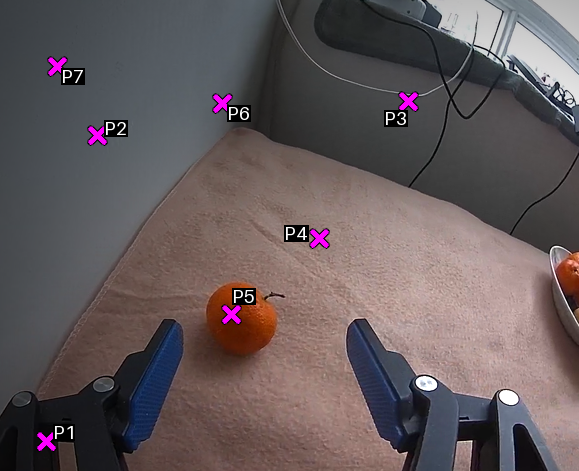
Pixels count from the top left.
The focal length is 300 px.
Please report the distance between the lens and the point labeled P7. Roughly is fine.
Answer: The depth of the point labeled P7 is 7 centimeters.
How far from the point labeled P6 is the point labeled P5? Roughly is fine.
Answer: Between the point labeled P5 and the point labeled P6, the distance is 21 centimeters.
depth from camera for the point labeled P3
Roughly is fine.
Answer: In camera coordinates, the point labeled P3 has a depth of 38 centimeters.
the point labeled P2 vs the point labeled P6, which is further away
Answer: From the camera's viewpoint, the farther of the point labeled P2 and the point labeled P6 is the point labeled P6.
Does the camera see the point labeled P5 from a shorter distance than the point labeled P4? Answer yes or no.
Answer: Yes.
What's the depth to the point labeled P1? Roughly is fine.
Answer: The point labeled P1 lies at roughly 5 centimeters from the camera.
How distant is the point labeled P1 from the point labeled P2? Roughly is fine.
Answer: The point labeled P1 lies at a distance from the point labeled P2 of about 12 centimeters.
